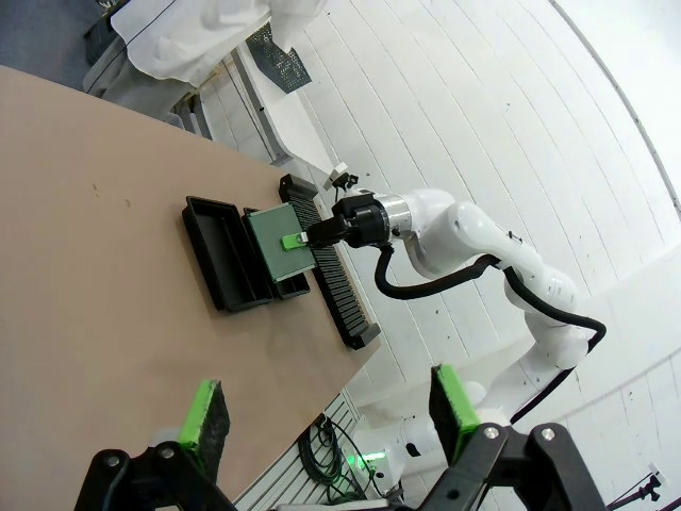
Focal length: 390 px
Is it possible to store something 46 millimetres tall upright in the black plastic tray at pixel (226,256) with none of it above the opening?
no
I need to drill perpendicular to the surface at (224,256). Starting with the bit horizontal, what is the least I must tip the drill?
89 deg
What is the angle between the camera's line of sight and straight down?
73 deg
